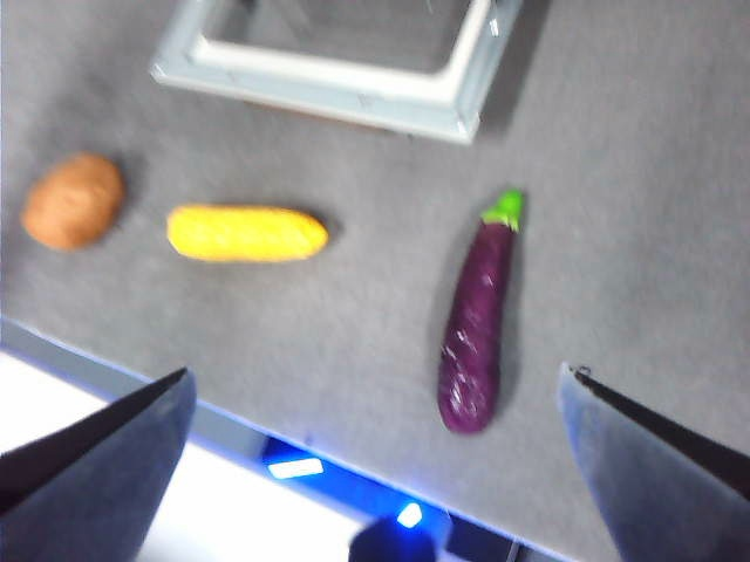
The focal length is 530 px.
Input: If the robot shifts sideways to the camera's right, does it go away from or toward the corn?
Output: Away from
Input: To centre the corn by extending the frame, which side should I extend, right or left?
Output: Left
Input: If a gradient fades the image to black at its bottom edge, which of the corn or the eggplant would be dimmed more?
Output: The eggplant
